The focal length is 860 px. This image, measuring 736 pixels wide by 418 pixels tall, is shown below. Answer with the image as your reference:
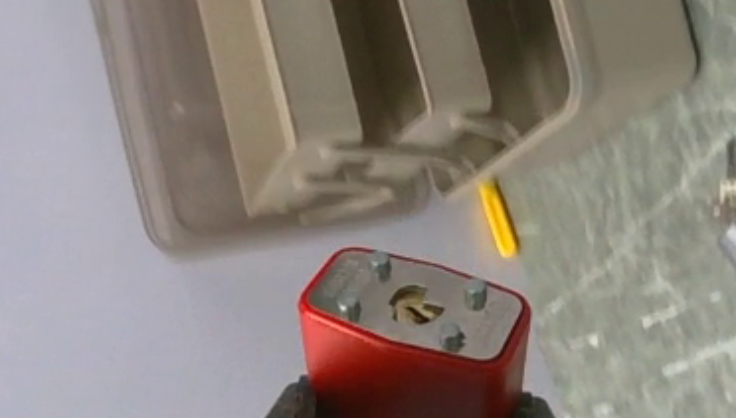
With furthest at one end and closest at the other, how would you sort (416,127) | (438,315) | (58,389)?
(58,389)
(416,127)
(438,315)

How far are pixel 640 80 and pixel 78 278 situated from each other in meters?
0.44

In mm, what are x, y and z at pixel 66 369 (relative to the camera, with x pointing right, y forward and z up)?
(-225, 662, -122)

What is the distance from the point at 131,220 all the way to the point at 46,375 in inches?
5.40

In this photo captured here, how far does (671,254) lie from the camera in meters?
0.59

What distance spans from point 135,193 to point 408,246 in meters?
0.24

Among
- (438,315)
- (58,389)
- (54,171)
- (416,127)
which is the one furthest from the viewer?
(54,171)

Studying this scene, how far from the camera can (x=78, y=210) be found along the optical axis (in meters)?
0.70

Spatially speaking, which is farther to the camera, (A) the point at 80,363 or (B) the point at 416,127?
(A) the point at 80,363

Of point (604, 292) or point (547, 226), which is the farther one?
point (547, 226)

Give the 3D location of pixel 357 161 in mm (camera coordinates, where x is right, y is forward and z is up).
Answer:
(-6, 606, 31)

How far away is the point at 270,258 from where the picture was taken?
2.419 ft

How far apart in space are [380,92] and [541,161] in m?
0.15

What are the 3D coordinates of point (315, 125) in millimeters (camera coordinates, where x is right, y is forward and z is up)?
(-29, 525, 48)

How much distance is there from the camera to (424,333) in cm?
12.1

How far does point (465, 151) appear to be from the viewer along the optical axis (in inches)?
23.16

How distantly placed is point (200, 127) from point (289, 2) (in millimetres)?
187

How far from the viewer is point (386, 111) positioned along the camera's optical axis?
570 millimetres

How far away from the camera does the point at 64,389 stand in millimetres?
657

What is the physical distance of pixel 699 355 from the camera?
572 mm

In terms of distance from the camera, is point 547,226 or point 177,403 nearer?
point 177,403

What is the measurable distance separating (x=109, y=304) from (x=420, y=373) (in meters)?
0.60

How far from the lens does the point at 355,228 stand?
0.76m
